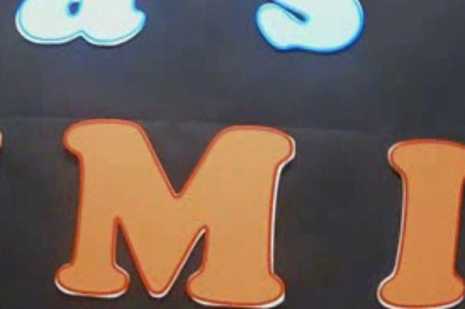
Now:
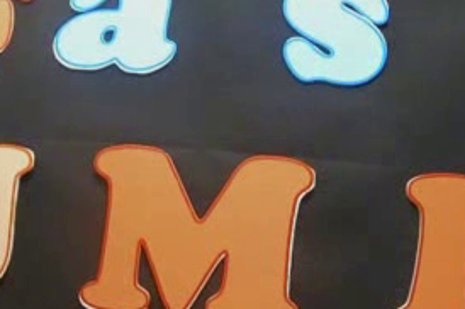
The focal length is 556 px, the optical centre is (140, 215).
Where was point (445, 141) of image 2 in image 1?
[425, 107]
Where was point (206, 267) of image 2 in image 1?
[185, 244]
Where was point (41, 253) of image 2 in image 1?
[13, 237]
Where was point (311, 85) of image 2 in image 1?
[286, 53]
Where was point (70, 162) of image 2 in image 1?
[39, 140]
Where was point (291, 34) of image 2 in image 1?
[263, 2]
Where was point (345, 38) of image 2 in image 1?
[319, 4]
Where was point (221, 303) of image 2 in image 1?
[203, 280]
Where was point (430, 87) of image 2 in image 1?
[407, 52]
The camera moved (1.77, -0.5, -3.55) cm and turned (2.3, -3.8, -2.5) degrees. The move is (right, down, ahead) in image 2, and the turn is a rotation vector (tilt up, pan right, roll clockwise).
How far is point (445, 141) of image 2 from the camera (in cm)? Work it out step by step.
In image 1: (425, 107)
Lens distortion: too large to triangulate
Estimated depth ~ 79.4 cm
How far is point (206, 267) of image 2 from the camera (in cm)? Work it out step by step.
In image 1: (185, 244)
Lens distortion: too large to triangulate
Estimated depth ~ 85.9 cm
